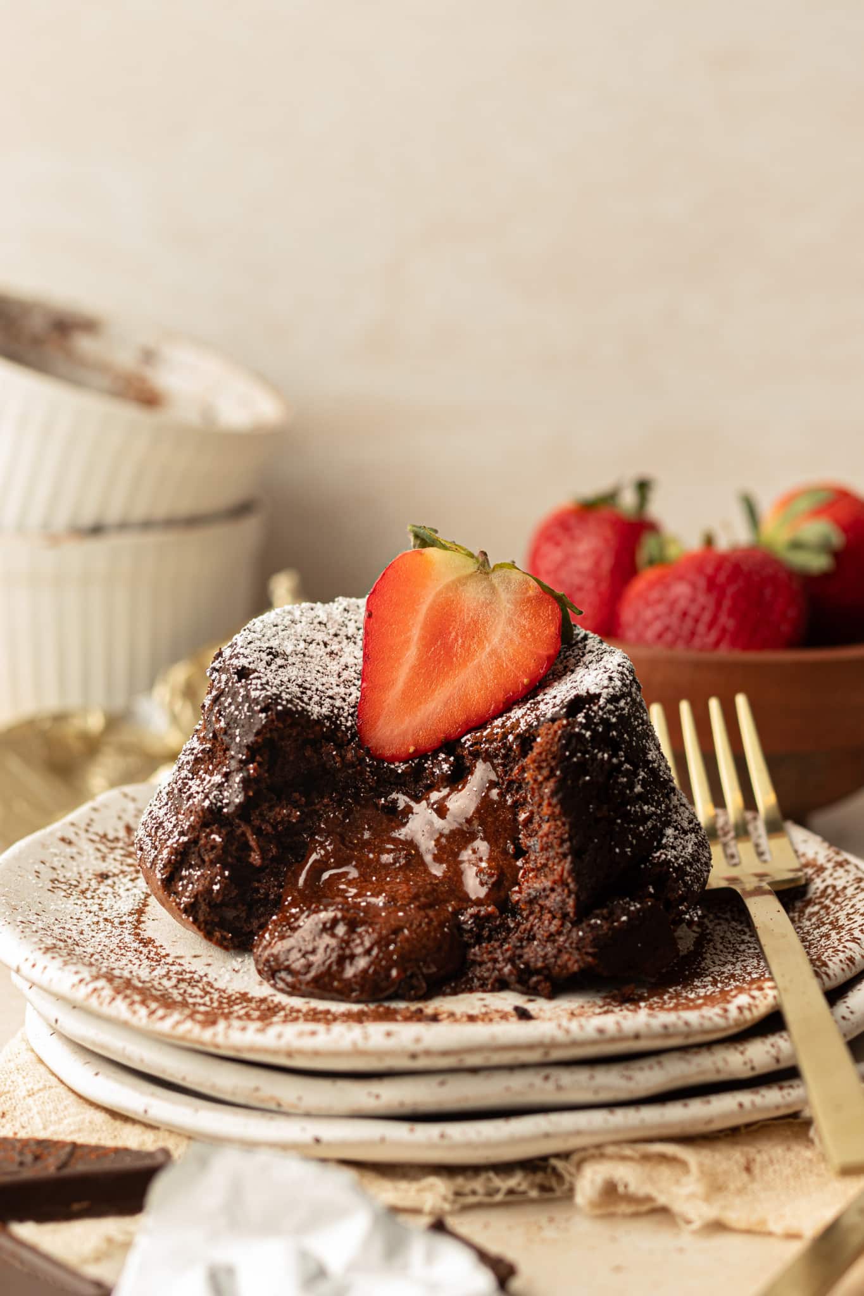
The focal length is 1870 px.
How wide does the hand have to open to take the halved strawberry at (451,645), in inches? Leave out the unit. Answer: 1.2
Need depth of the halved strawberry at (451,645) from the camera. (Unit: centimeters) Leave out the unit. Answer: 30.6
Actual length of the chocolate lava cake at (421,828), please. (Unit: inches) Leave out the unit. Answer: 3.5
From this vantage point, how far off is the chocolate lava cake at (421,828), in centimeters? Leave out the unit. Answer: 30.3
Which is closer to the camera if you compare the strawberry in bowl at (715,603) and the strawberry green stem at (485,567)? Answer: strawberry green stem
